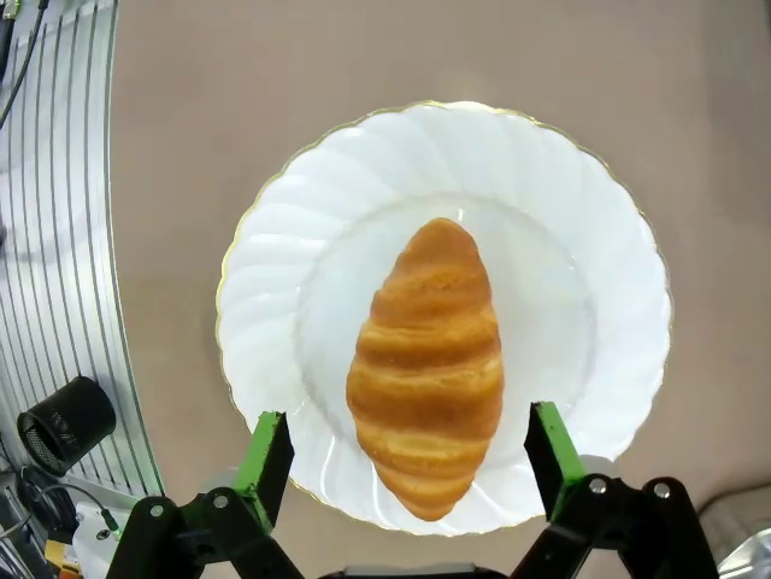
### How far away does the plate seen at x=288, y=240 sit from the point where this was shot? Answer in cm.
about 19.3 centimetres

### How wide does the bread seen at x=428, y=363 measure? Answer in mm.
about 63 millimetres

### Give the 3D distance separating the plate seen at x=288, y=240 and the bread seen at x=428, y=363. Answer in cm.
about 8.4 centimetres

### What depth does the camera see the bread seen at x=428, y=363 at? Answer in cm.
about 16.4 centimetres

